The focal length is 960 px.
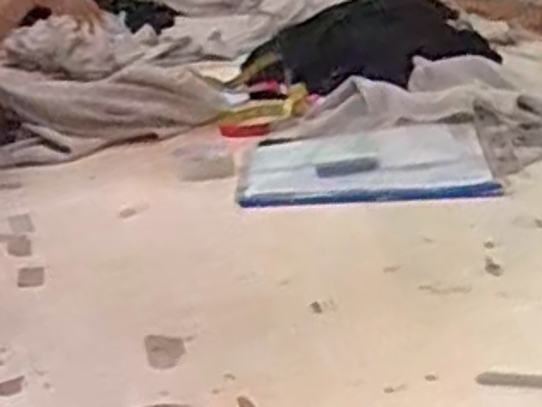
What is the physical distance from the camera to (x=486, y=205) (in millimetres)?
1095

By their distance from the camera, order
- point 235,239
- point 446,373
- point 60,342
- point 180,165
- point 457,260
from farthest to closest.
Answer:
point 180,165, point 235,239, point 457,260, point 60,342, point 446,373

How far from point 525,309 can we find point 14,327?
17.74 inches

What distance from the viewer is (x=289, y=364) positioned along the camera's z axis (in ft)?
2.491

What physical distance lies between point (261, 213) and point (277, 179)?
0.325ft

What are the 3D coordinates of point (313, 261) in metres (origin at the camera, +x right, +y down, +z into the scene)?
(0.042, 0.059, 0.963)

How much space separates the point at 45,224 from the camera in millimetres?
1131

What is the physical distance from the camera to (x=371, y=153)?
1264 mm

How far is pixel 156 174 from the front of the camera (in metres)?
1.288

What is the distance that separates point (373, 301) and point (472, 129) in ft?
1.593

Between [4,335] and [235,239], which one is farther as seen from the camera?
[235,239]

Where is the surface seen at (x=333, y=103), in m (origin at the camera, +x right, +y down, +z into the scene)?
(0.092, -0.143, 1.399)

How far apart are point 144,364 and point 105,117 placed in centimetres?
75.0

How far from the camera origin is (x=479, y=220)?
1.049m

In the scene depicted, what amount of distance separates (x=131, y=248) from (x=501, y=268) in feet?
1.278

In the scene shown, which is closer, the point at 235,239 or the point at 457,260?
the point at 457,260

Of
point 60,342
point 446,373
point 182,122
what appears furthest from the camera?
point 182,122

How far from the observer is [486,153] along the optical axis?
1.214 m

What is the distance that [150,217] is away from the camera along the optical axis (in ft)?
3.742

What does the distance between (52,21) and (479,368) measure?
4.567ft

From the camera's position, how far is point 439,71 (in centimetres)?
146.6

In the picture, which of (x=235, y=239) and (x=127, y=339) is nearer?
(x=127, y=339)

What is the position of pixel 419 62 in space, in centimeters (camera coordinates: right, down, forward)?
(23.1, -21.8, 149.1)
